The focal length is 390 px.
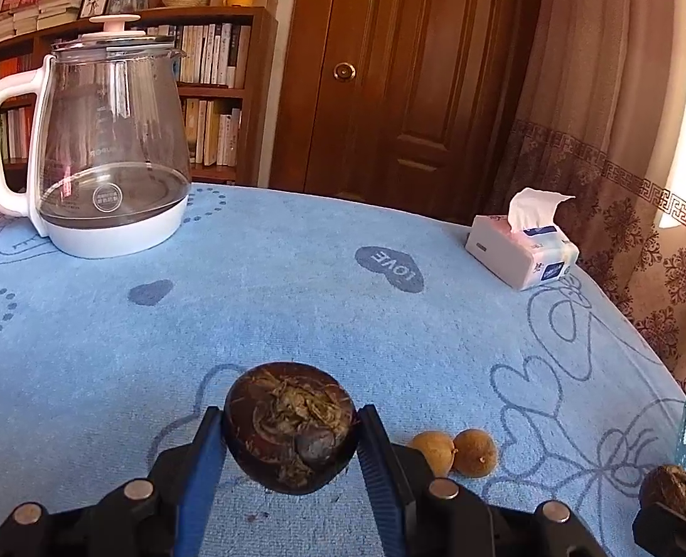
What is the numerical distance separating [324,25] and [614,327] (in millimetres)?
1217

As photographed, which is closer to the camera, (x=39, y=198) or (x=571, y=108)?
(x=39, y=198)

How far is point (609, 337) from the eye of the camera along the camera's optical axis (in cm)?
34.9

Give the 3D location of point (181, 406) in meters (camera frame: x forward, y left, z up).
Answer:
(0.180, 0.083, -0.066)

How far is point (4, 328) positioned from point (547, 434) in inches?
14.51

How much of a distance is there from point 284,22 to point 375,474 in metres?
1.377

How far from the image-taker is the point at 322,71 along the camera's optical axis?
1.184m

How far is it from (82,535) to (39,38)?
153.1 cm

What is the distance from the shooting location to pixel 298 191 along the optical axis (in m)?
1.386

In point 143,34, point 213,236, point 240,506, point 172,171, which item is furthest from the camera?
point 213,236

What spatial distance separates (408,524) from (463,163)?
4.626 feet

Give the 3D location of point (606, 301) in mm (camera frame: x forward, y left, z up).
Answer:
(431, -357, -20)

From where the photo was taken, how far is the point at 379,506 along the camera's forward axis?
85 mm

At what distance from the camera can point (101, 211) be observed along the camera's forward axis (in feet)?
0.840

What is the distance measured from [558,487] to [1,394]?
33.0 centimetres

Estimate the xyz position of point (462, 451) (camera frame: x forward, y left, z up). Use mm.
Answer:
(181, -66, -89)

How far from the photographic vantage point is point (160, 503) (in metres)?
0.064

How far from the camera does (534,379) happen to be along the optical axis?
0.264 metres

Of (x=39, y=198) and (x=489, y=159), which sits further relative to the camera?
(x=489, y=159)

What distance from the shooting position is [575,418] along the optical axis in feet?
0.780

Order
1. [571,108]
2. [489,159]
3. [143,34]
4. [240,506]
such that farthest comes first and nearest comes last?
[489,159] → [571,108] → [143,34] → [240,506]

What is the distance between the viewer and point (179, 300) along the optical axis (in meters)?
0.250

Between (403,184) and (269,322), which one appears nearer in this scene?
(269,322)
